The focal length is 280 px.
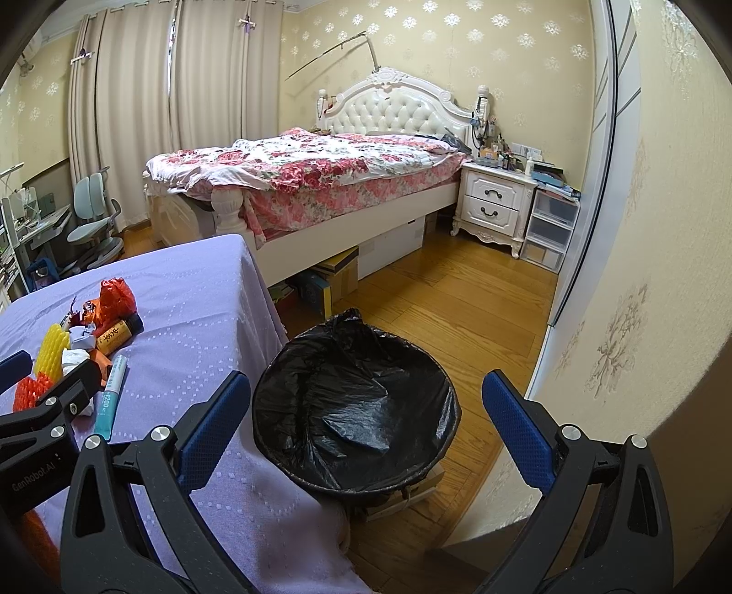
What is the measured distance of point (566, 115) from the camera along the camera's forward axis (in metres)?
1.374

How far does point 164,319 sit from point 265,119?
341.7 cm

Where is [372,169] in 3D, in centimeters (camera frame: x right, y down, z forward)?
(2.0, -51.9, 108.7)

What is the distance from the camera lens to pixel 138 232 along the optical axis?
2092mm

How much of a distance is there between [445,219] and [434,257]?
21.24 inches

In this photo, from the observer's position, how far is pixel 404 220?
1.487 meters

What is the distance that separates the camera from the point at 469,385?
924mm

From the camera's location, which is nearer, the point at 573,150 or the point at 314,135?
the point at 573,150

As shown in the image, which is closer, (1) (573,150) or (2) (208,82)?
(1) (573,150)

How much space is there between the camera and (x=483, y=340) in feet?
3.666

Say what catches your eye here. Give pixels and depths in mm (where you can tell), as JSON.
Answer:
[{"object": "bed", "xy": [320, 182], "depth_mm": 900}, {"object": "white nightstand", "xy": [497, 205], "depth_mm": 1682}, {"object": "black-lined trash bin", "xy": [356, 401], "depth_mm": 426}, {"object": "wall", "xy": [640, 274]}]

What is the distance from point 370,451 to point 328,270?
874 millimetres

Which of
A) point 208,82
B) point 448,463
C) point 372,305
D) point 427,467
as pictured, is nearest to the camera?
point 427,467

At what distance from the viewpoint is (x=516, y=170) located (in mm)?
1697

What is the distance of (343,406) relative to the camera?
42.1 centimetres

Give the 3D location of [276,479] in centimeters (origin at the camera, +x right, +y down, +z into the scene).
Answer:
(-7.4, 14.9, 18.4)

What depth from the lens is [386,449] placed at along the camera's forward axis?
0.354 meters

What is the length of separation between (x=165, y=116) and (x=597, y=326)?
131.37 inches
